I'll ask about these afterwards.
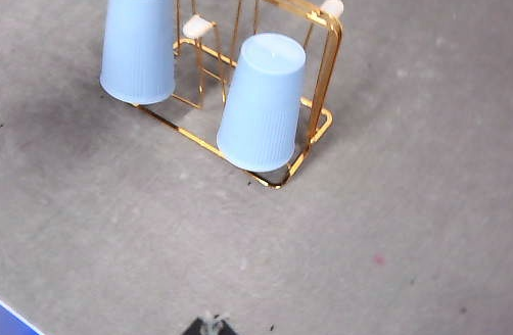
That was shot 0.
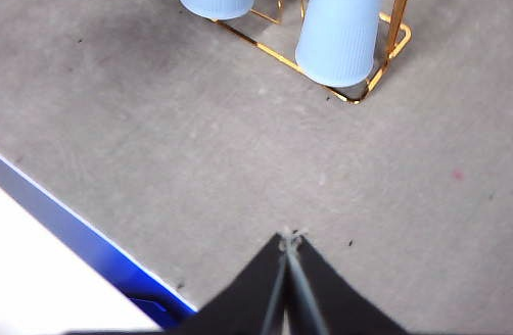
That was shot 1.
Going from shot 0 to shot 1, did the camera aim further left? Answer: yes
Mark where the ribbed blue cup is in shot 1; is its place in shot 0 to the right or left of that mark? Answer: left
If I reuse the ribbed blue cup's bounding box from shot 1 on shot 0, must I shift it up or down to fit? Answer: down
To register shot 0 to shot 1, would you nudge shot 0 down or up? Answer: up
